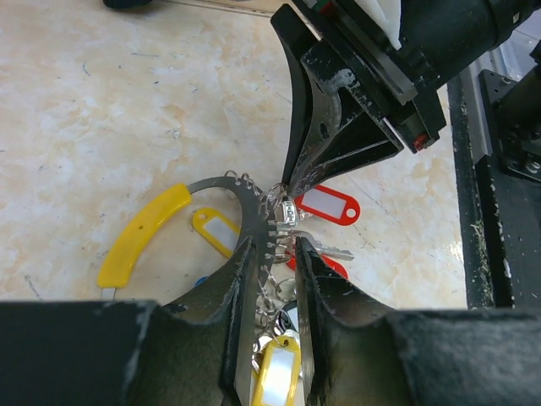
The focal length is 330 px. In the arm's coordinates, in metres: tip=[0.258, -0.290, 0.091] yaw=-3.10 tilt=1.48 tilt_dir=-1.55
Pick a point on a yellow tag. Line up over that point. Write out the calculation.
Yellow tag: at (215, 227)
Where the gripper would land: (253, 302)
Error right in the image ≈ -0.031 m
Error up in the image ≈ 0.049 m
Image right, in the arm's axes = (cos(yaw), sin(yaw)) = (cos(-3.10), sin(-3.10)) = (-0.999, -0.042)
Image up, in the arm's axes = (-sin(yaw), cos(yaw)) = (0.042, -0.999)
Move = error right · image right + error up · image up = -0.031 · (-0.999, -0.042) + 0.049 · (0.042, -0.999) = (0.033, -0.048) m
New position = tip + move = (0.258, -0.290) + (0.033, -0.048) = (0.291, -0.338) m
Length of the move = √(0.033² + (-0.048)²) = 0.058 m
Lined up before the move (within 0.02 m)? 0.058 ≥ 0.02, so no
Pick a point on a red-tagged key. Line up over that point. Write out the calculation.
Red-tagged key: at (324, 202)
Where the gripper would land: (253, 302)
Error right in the image ≈ 0.049 m
Error up in the image ≈ 0.077 m
Image right, in the arm's axes = (cos(yaw), sin(yaw)) = (cos(-3.10), sin(-3.10)) = (-0.999, -0.042)
Image up, in the arm's axes = (-sin(yaw), cos(yaw)) = (0.042, -0.999)
Move = error right · image right + error up · image up = 0.049 · (-0.999, -0.042) + 0.077 · (0.042, -0.999) = (-0.046, -0.079) m
New position = tip + move = (0.258, -0.290) + (-0.046, -0.079) = (0.212, -0.369) m
Length of the move = √((-0.046)² + (-0.079)²) = 0.091 m
Lined up before the move (within 0.02 m)? 0.091 ≥ 0.02, so no
